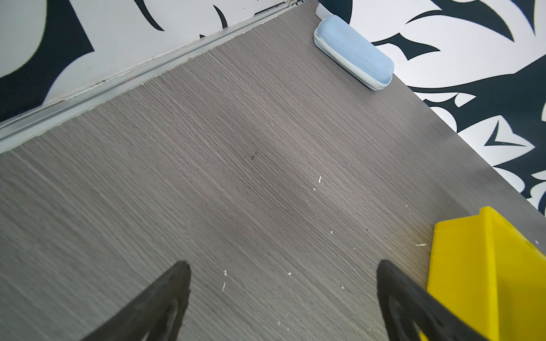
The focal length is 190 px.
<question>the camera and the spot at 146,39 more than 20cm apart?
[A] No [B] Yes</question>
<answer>B</answer>
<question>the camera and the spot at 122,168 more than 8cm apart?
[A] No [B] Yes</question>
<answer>B</answer>
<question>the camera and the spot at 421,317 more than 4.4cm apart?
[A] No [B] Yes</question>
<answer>B</answer>
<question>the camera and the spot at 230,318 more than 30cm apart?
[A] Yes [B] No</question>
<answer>B</answer>
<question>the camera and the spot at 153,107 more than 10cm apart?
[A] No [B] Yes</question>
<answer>B</answer>
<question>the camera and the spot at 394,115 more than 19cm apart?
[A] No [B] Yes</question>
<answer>B</answer>
